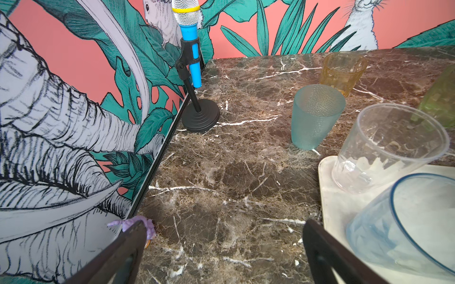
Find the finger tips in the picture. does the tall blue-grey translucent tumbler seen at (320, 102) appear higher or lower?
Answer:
higher
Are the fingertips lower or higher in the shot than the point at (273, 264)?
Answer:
higher
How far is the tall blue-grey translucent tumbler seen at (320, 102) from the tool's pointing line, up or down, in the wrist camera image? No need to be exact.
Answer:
up: 15 millimeters
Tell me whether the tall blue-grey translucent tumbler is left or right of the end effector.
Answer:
right
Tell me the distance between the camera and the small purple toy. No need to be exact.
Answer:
253 millimeters
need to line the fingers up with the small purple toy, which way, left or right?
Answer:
left
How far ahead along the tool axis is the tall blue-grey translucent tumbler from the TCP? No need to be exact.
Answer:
208 millimeters
